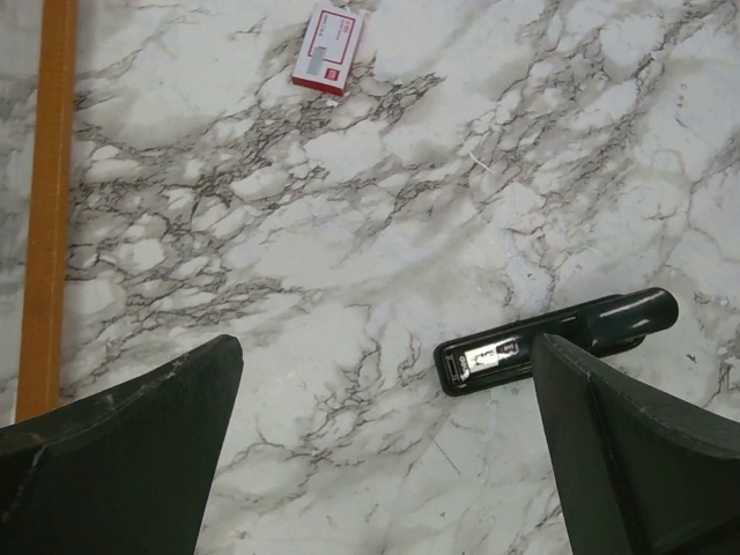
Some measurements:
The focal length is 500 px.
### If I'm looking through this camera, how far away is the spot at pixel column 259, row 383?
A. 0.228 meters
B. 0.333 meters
B. 0.333 meters

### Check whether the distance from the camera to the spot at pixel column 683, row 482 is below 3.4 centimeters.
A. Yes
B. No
B. No

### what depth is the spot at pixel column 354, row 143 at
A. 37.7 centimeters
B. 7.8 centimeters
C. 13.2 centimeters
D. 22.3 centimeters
A. 37.7 centimeters

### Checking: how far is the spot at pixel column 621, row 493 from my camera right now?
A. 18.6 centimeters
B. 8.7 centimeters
B. 8.7 centimeters

